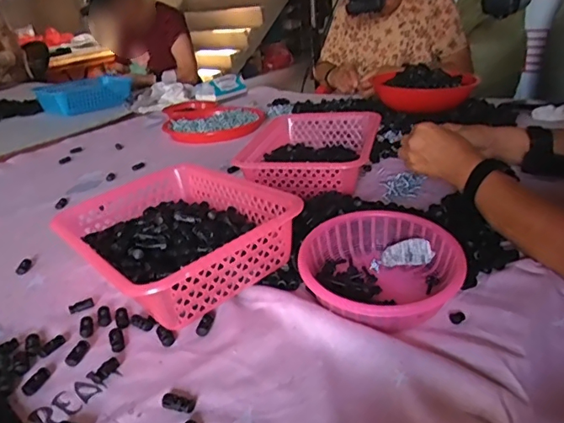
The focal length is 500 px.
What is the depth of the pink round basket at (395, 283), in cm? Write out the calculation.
Endpoints: (298, 270), (467, 270)
Actual size: about 18.3 cm
Size in pixels = 467 - 298 = 169 px
Depth = focal length * actual size / size in pixels = 500 * 18.3 / 169 = 54.1 cm
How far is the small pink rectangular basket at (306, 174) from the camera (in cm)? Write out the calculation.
Endpoints: (233, 159), (370, 153)
Actual size: about 24.5 cm
Size in pixels = sqrt((370 - 233)^2 + (159 - 153)^2) = 137 px
Depth = focal length * actual size / size in pixels = 500 * 24.5 / 137 = 89.4 cm
